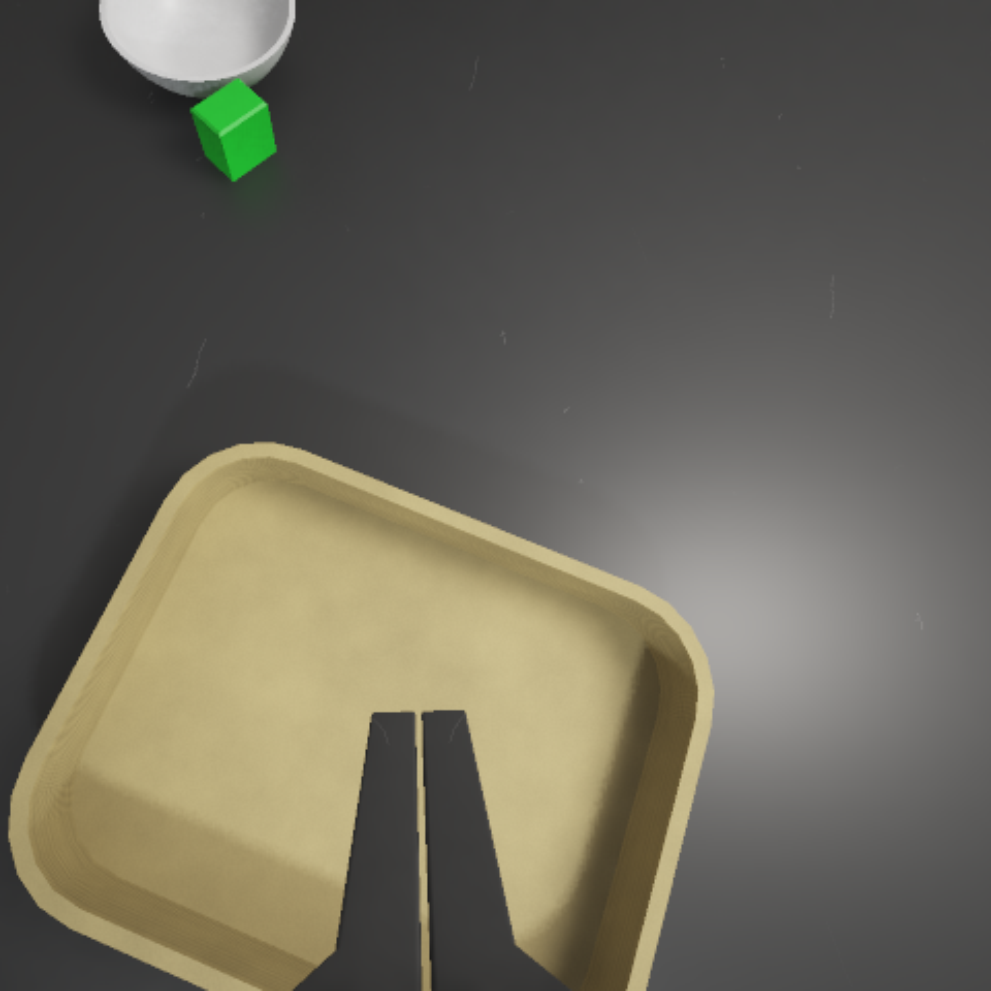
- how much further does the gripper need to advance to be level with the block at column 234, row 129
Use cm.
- 23.9cm
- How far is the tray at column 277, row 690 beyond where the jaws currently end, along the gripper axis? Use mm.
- 121mm
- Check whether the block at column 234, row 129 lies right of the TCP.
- Nope
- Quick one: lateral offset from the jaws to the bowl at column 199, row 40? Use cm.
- 11.1cm to the left
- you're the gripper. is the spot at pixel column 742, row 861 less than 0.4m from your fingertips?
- Yep
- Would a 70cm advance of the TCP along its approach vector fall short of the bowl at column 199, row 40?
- Nope
